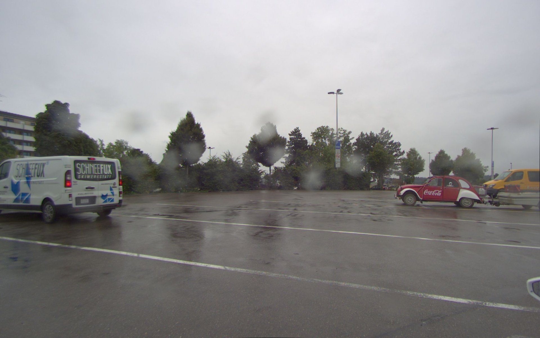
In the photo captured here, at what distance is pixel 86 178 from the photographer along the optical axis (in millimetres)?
8106

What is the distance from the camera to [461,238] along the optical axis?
1311cm

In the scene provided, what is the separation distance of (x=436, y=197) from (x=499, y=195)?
9.65 feet

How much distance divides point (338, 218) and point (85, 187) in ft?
85.8

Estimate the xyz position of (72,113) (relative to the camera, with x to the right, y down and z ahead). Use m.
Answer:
(-16.23, -4.52, 22.56)

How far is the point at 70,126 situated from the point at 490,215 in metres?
26.7

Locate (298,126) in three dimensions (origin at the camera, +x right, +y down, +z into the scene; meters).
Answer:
(6.38, -10.28, 67.15)

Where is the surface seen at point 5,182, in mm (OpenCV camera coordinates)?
(-8826, 381, 9177)

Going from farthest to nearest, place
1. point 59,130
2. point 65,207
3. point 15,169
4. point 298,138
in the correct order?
1. point 298,138
2. point 59,130
3. point 15,169
4. point 65,207

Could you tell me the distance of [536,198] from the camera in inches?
481

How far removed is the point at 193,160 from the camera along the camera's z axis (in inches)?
927

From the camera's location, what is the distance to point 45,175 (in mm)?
8250

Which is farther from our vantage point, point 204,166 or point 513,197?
point 204,166

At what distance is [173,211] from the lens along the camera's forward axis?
22.4 metres

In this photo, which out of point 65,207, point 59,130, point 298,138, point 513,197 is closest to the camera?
point 65,207

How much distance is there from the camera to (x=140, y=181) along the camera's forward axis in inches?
836

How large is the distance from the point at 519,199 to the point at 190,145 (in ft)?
67.9

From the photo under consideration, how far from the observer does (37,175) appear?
8.40 meters

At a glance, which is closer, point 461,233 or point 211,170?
point 461,233

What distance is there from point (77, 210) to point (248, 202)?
57.5 ft

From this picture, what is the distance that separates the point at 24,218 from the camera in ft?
27.4

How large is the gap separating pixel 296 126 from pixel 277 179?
42043 mm

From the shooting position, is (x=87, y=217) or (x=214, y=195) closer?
(x=87, y=217)
